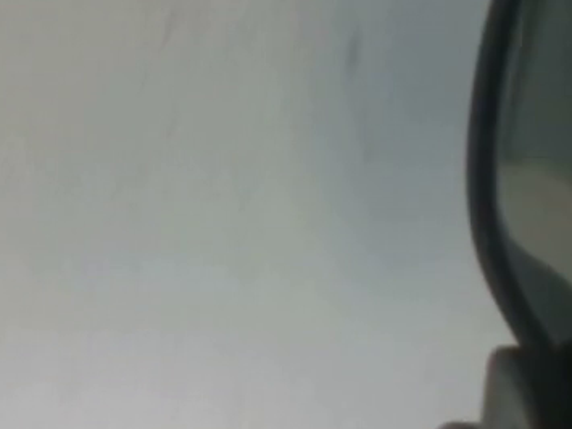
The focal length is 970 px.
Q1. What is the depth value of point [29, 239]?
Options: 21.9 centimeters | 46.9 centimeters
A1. 21.9 centimeters

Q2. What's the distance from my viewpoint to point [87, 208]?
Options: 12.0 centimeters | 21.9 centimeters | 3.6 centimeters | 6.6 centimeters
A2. 21.9 centimeters

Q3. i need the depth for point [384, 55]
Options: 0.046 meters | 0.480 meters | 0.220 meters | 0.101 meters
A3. 0.220 meters

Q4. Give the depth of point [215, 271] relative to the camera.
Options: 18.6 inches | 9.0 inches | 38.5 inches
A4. 9.0 inches

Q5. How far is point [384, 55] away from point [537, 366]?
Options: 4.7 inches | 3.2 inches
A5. 4.7 inches

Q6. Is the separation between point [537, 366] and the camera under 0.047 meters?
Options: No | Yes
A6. No

